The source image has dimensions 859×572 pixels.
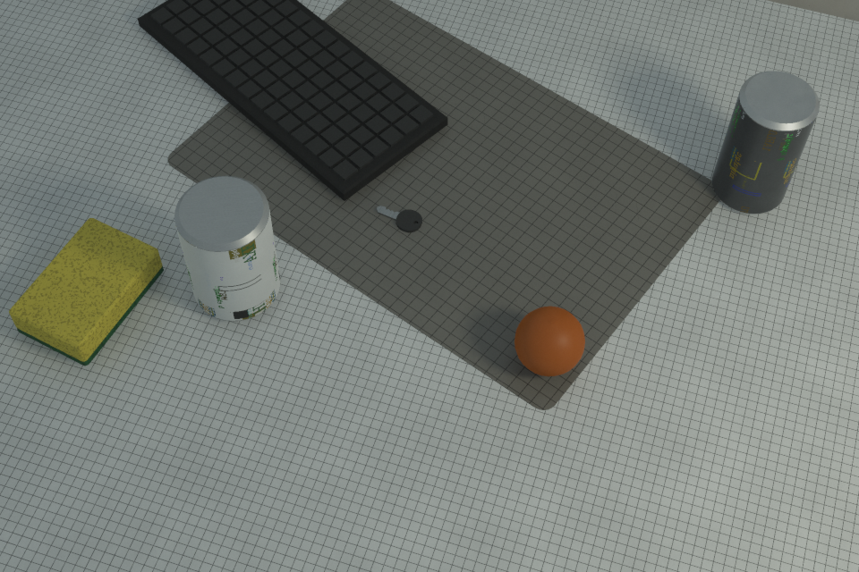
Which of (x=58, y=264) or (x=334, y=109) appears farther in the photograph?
(x=334, y=109)

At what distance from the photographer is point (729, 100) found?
1.199 metres

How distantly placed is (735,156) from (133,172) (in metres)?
0.534

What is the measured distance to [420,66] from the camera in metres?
1.217

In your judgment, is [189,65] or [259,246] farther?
[189,65]

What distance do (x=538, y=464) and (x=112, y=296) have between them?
0.372m

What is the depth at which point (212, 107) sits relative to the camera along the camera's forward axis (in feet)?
3.890

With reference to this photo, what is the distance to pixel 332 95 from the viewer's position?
1.173 metres

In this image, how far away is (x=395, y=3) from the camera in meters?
1.266

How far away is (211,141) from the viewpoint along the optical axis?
3.812ft

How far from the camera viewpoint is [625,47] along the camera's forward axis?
4.055 ft

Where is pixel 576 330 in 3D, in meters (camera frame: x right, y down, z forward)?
(0.117, 0.035, 0.996)

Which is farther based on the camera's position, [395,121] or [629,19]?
[629,19]

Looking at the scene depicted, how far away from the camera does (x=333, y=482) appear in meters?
0.975

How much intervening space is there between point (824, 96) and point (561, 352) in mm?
420

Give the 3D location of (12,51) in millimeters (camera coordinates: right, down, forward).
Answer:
(-406, -228, 1222)

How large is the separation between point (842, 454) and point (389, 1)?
621 millimetres
